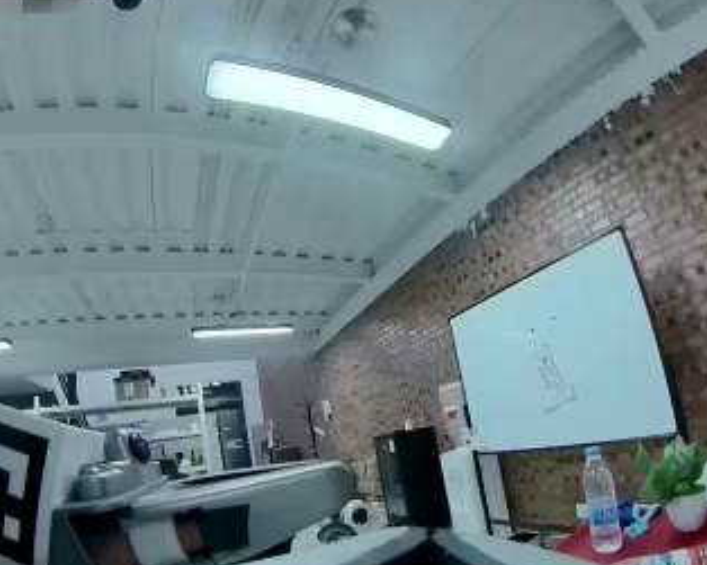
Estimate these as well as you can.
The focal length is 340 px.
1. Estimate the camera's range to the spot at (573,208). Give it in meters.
1.74
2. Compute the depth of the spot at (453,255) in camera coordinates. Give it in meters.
2.67
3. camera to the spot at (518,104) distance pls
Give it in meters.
2.13
